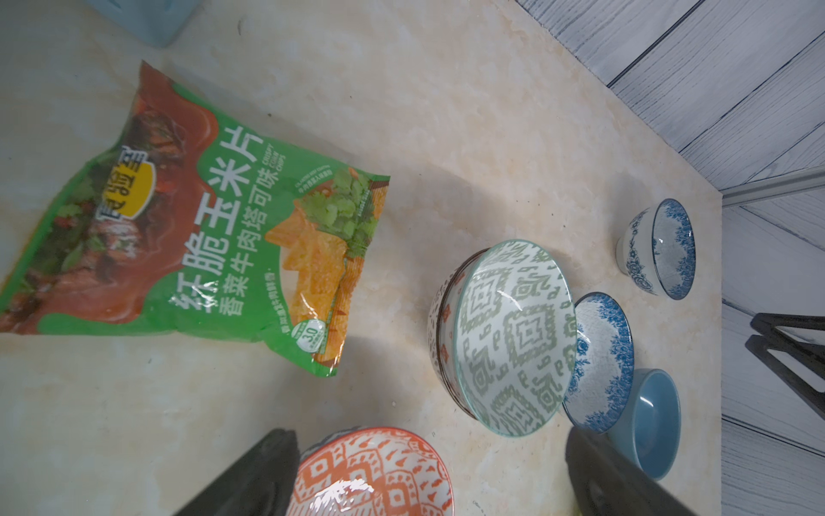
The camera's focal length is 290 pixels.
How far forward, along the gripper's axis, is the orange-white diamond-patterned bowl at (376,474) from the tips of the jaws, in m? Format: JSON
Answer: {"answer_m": 0.054}
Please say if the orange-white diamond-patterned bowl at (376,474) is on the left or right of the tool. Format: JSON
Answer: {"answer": "left"}
